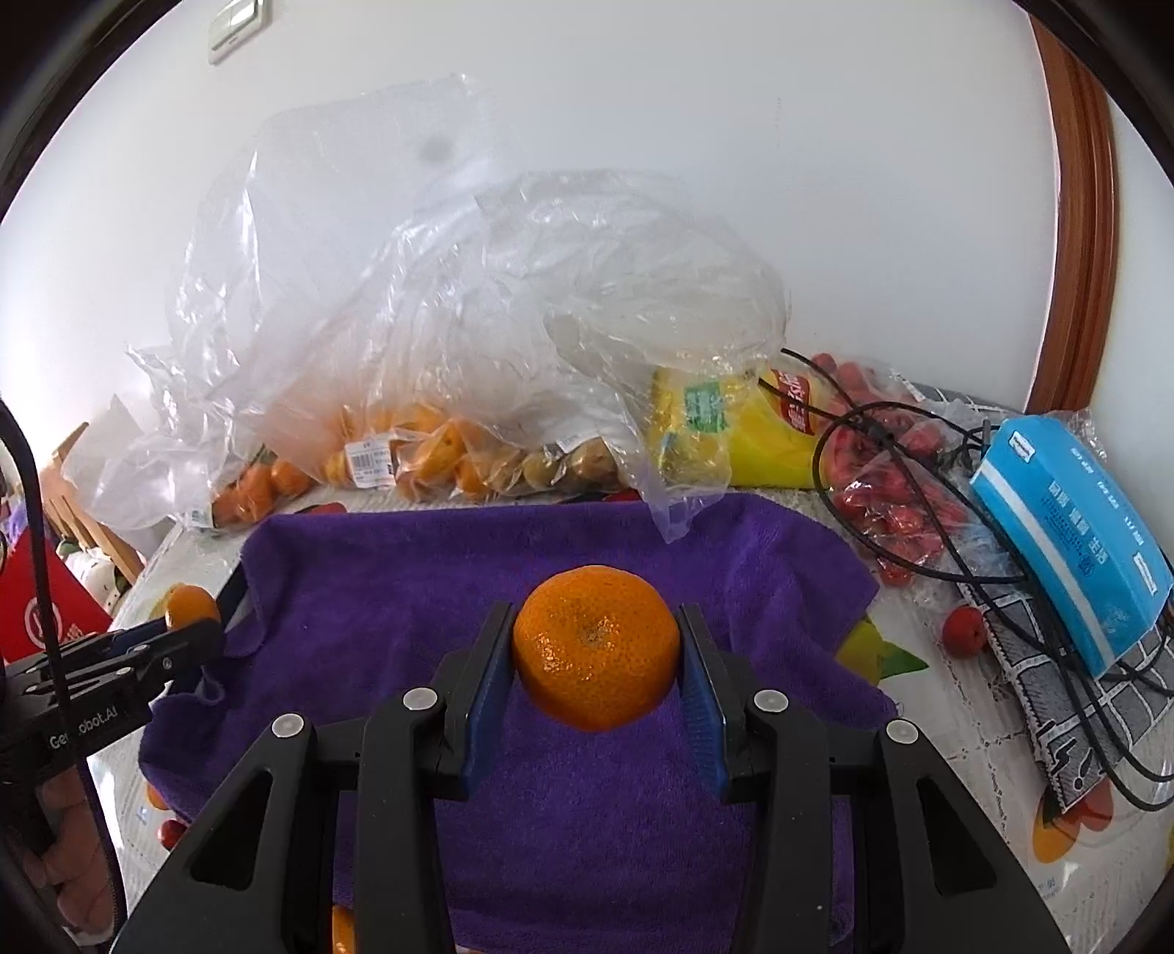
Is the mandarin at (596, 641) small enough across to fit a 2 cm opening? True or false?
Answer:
false
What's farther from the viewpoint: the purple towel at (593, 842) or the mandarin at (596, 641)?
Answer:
the purple towel
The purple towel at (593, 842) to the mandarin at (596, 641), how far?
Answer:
0.109 m
